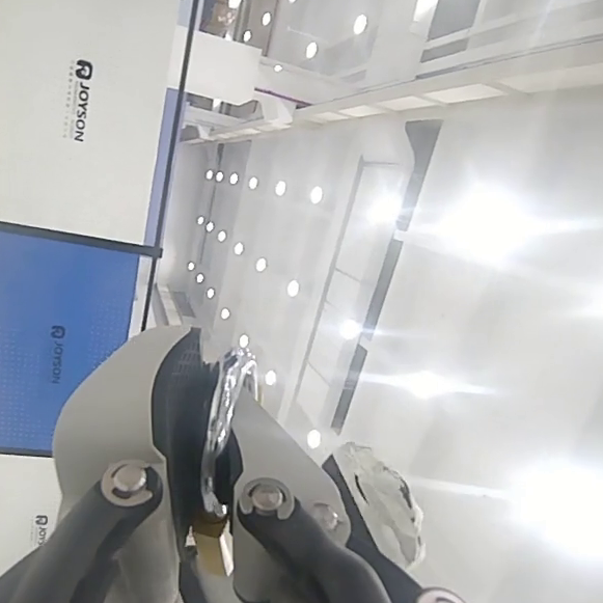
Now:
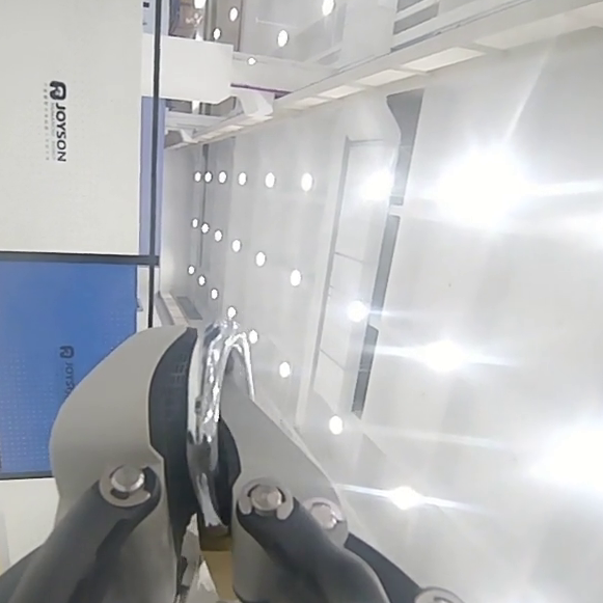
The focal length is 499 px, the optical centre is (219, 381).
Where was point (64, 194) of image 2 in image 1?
[76, 174]
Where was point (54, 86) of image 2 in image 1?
[81, 65]
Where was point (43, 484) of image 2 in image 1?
[16, 461]
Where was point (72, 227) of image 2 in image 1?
[79, 208]
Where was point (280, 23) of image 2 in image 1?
[311, 34]
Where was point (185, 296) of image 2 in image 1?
[181, 291]
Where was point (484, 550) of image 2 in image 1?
[444, 580]
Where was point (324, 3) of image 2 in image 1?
[357, 21]
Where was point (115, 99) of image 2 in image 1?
[140, 86]
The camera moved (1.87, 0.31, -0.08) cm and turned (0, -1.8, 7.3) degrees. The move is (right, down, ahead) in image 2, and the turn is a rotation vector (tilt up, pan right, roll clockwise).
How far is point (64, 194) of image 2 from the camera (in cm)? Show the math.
Match in image 1: (76, 174)
Lens distortion: small
Corrected for the turn = (76, 174) rotated by (0, 1.8, -7.3) degrees = (68, 195)
Disparity in x = 68 - 64 = 4 px, too small to triangulate
Depth ≈ 278.9 cm
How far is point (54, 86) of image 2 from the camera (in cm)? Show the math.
Match in image 1: (81, 65)
Lens distortion: too large to triangulate
Depth ≈ 257.3 cm
